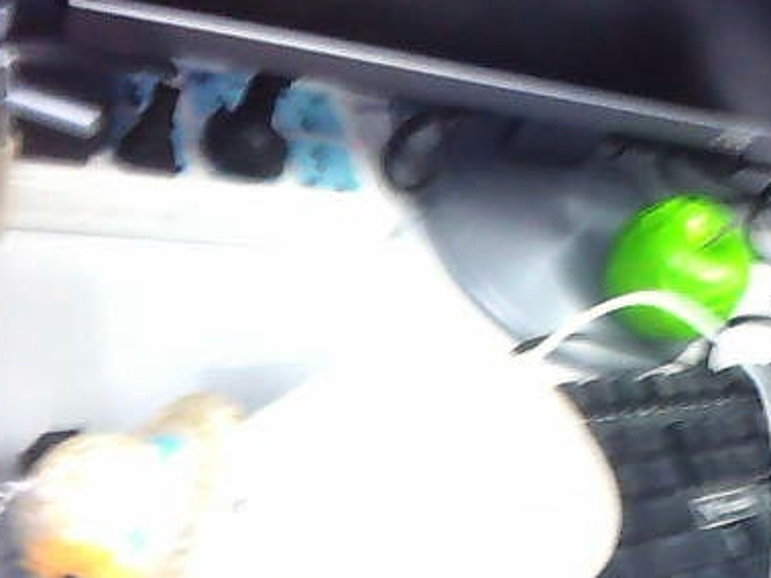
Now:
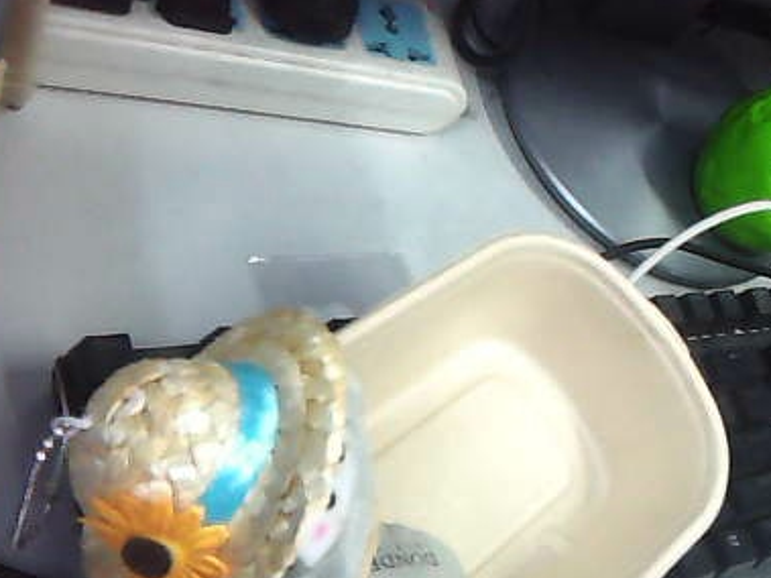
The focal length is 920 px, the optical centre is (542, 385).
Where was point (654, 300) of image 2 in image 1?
[560, 387]
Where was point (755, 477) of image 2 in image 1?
[658, 539]
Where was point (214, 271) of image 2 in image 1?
[162, 377]
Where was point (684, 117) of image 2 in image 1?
[594, 227]
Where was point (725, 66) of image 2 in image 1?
[633, 182]
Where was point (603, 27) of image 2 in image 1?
[518, 155]
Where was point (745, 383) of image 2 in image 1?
[646, 457]
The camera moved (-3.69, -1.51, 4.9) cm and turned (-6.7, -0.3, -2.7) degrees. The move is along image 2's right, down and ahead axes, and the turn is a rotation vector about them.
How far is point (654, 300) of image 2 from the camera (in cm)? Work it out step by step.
Match in image 1: (560, 387)
Lens distortion: small
Without the rotation = (560, 387) rotated by (6.7, 0.3, 2.7) degrees = (567, 280)
Parallax in x = 567 - 654 = -87 px
Pixels from centre = 567 - 542 = 25 px
Depth = (focal length * move right - pixels from centre * move ahead) / parallax = (920 * (-3.69) - 25 * 4.9) / (-87) = (-3394.8 - 122.5) / (-87) = -3517.3 / (-87) = 40.4 cm
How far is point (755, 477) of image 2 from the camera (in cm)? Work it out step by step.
Match in image 1: (658, 539)
Lens distortion: small
Without the rotation = (658, 539) rotated by (6.7, 0.3, 2.7) degrees = (657, 435)
Parallax in x = 657 - 755 = -98 px
Pixels from centre = 657 - 542 = 115 px
Depth = (focal length * move right - pixels from centre * move ahead) / parallax = (920 * (-3.69) - 115 * 4.9) / (-98) = (-3394.8 - 563.5) / (-98) = -3958.3 / (-98) = 40.4 cm
